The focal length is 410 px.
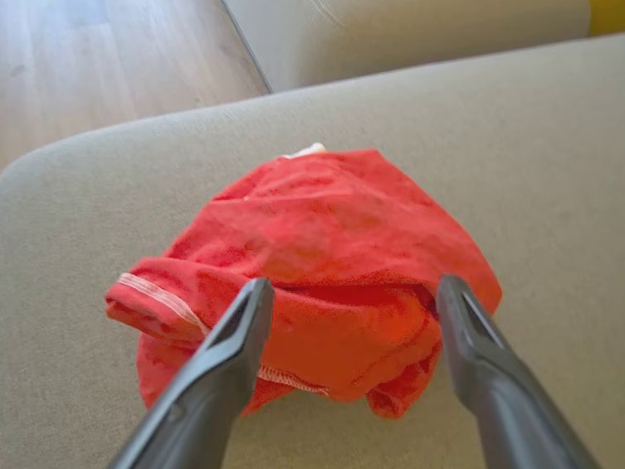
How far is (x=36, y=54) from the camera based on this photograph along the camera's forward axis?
1.027 meters

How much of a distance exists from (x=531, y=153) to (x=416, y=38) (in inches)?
10.51

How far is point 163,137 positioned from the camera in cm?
43.9

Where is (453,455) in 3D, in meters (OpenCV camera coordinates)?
(0.101, 0.158, 0.289)

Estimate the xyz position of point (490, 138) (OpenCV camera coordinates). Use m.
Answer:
(0.208, -0.112, 0.461)

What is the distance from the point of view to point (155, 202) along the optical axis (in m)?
0.394

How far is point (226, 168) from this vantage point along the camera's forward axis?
41.5 cm

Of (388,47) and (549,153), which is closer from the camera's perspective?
(549,153)

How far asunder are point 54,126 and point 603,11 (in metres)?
1.098

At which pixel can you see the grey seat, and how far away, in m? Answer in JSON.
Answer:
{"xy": [608, 197], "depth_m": 0.430}

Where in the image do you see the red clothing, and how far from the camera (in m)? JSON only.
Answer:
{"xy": [318, 248], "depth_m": 0.241}

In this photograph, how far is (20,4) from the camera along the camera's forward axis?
1.121 m

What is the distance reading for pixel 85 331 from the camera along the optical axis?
33.1cm

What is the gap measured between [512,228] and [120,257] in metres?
0.366

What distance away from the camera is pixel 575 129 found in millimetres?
480

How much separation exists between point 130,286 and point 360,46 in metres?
0.490

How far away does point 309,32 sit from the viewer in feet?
2.033

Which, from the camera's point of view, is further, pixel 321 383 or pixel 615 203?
pixel 615 203

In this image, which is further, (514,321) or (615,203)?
(615,203)
